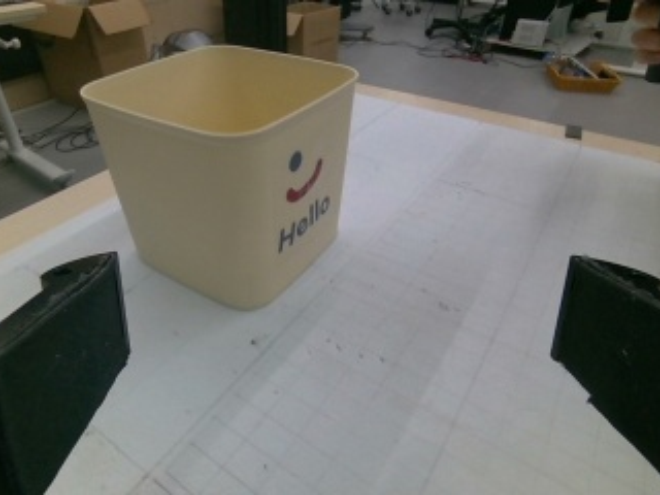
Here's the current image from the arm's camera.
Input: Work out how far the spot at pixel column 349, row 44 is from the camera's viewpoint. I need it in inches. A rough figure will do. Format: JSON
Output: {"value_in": 134}
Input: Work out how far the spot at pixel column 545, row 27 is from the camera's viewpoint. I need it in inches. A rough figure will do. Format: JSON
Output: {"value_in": 121}
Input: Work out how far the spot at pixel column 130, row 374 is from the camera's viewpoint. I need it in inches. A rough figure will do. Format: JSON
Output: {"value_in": 11}
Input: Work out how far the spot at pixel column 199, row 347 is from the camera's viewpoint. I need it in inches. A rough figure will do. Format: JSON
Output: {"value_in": 12}
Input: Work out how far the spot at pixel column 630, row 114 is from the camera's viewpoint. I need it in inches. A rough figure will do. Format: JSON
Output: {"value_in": 95}
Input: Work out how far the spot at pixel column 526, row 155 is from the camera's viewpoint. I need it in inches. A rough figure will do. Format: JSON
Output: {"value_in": 22}
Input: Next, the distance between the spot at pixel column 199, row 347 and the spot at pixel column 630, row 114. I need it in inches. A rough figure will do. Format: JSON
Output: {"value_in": 110}
